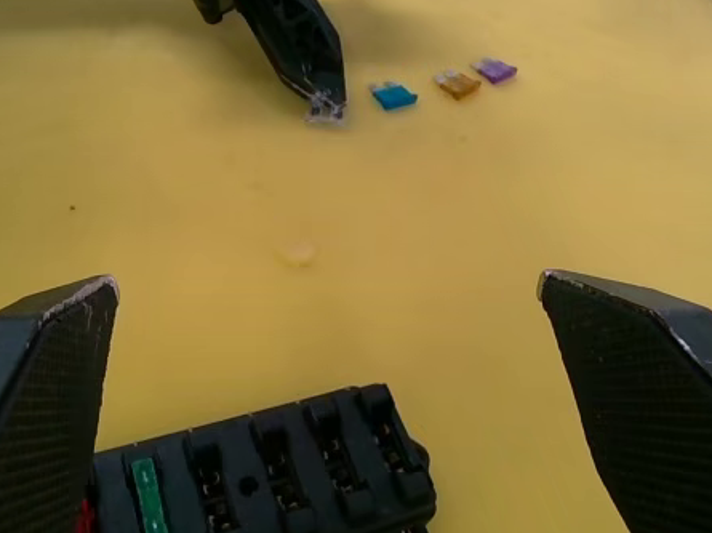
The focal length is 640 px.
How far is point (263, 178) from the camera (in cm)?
25.7
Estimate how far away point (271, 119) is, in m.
0.280
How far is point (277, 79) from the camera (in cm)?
30.0
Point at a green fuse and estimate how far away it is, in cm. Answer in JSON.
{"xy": [146, 525], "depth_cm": 14.1}
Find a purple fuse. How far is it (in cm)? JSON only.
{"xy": [493, 71], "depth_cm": 32.4}
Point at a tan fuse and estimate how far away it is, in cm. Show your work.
Location: (456, 84)
Opposite edges: (438, 75), (473, 92)
Size in pixels = sqrt((473 - 438)**2 + (92 - 75)**2) = 39 px
Physical size ~ 1.9 cm
Depth = focal length * physical size / size in pixels = 640 * 1.9 / 39 = 31.2 cm
